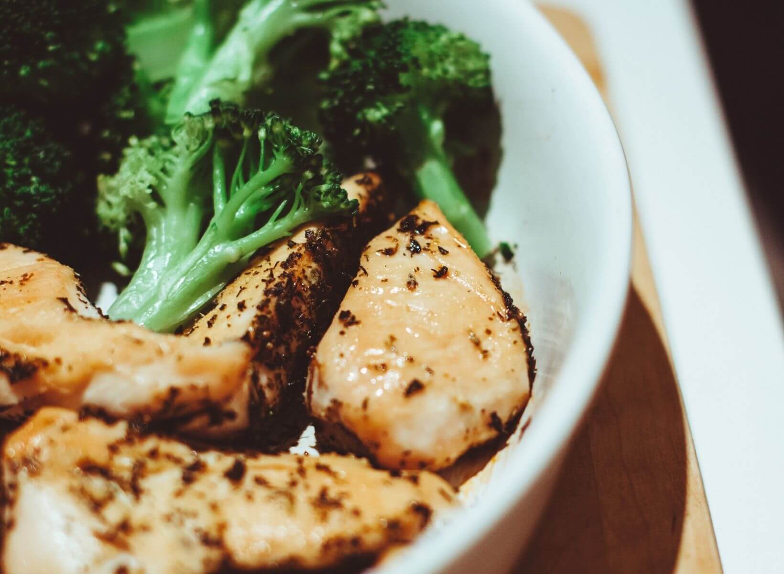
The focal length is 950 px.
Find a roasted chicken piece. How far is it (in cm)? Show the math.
Location: (421, 351)
Endpoints: (395, 467), (444, 217)
Size in the image = sqrt((444 - 395)**2 + (467 - 217)**2) = 255 px
Real size ~ 4.8 cm
Distance from the camera = focal length * real size / size in the image = 950 * 4.8 / 255 = 17.9 cm
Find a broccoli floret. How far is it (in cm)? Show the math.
Location: (221, 191)
Endpoints: (111, 308), (310, 132)
Size in the image = sqrt((310 - 111)**2 + (308 - 132)**2) = 266 px
Real size ~ 5.7 cm
Distance from the camera = focal length * real size / size in the image = 950 * 5.7 / 266 = 20.4 cm
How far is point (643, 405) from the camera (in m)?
0.199
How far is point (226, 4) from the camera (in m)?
0.237
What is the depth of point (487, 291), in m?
0.190
